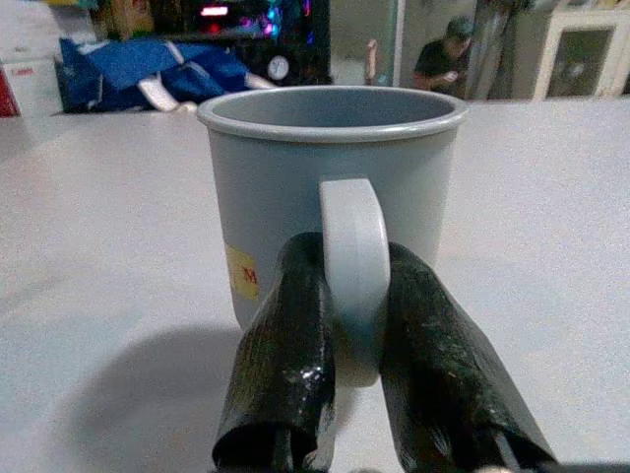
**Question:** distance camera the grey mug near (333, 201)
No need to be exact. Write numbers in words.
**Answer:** Eighty-three millimetres

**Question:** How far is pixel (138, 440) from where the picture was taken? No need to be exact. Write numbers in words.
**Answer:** One hundred forty-seven millimetres

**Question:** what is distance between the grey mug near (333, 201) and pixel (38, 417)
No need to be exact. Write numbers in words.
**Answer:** One hundred fifty-eight millimetres

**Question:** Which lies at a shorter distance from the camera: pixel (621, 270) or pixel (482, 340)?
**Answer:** Pixel (482, 340)

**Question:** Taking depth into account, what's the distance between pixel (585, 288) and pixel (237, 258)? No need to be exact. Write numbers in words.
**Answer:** One hundred ninety-eight millimetres

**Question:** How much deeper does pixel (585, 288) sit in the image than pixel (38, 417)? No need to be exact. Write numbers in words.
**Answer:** Sixty-three millimetres

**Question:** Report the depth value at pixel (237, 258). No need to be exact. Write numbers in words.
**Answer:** One hundred thirty-six millimetres

